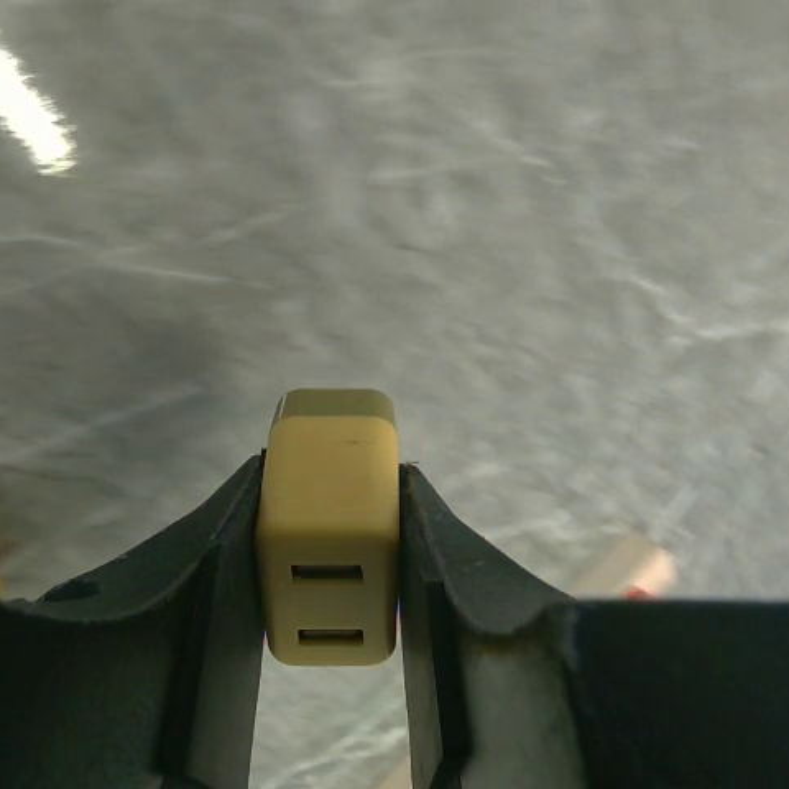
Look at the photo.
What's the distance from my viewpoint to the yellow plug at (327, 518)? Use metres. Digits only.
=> 0.112
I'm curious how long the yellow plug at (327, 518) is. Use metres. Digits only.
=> 0.056
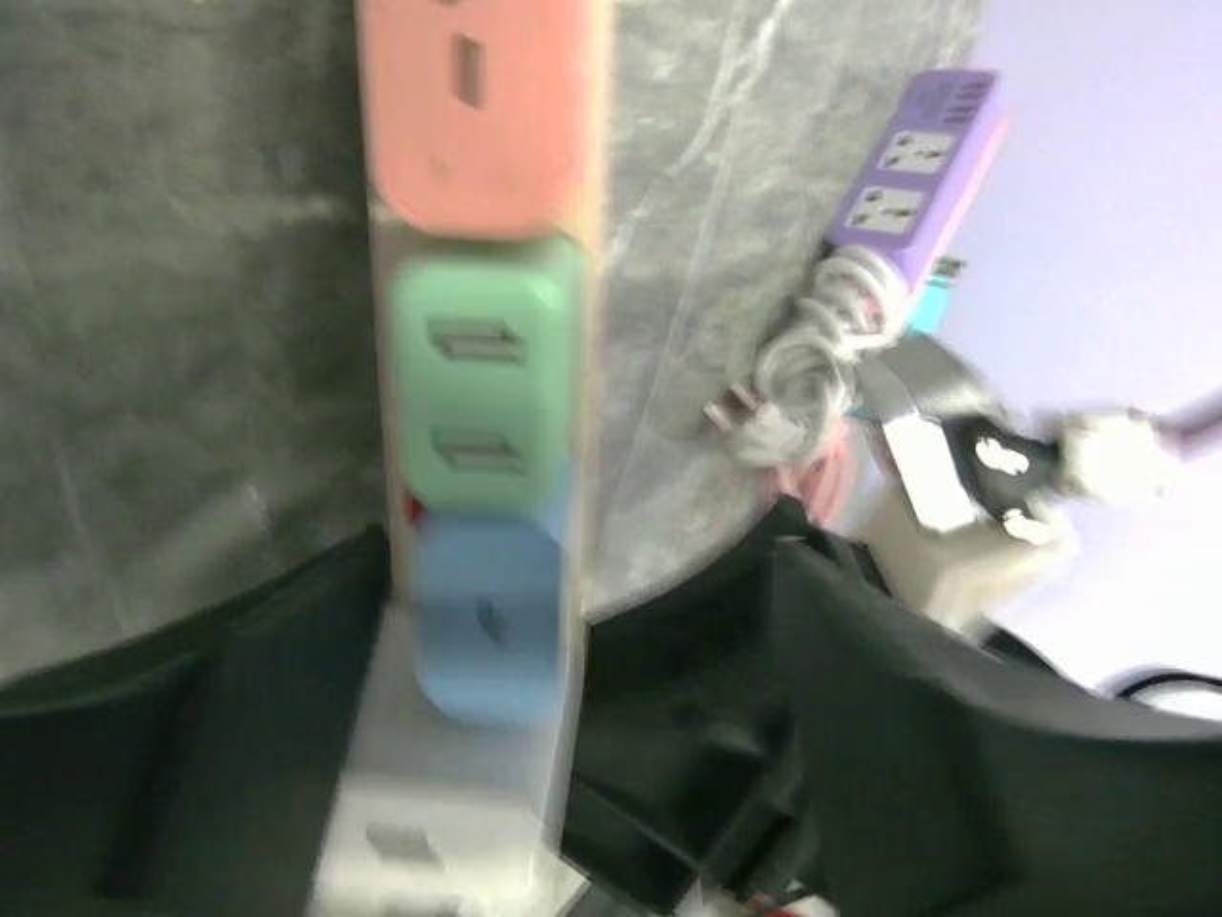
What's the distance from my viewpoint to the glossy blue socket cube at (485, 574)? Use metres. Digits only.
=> 0.128
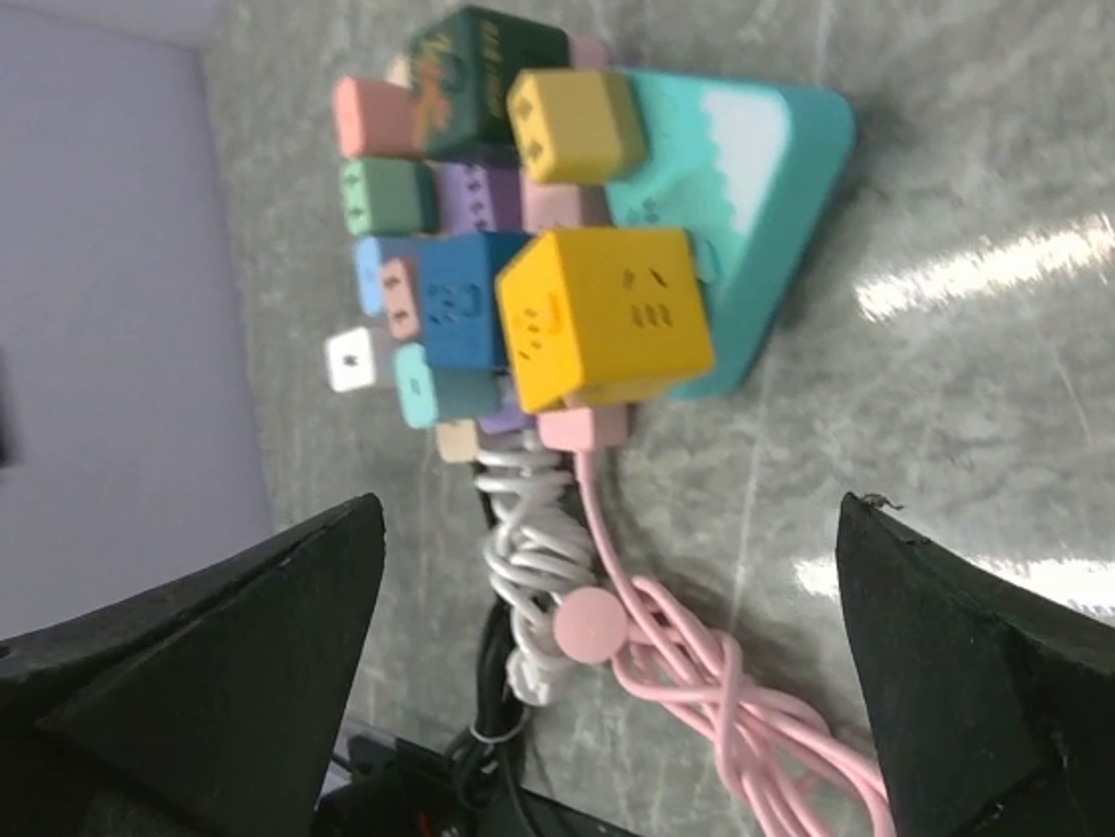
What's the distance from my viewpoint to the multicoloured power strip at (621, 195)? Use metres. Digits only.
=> 0.347
